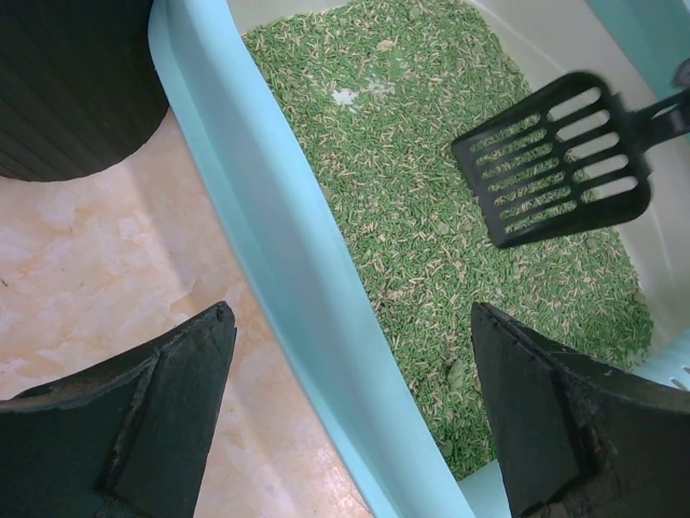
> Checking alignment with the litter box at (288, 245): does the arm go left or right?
left
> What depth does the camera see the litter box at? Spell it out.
eight inches
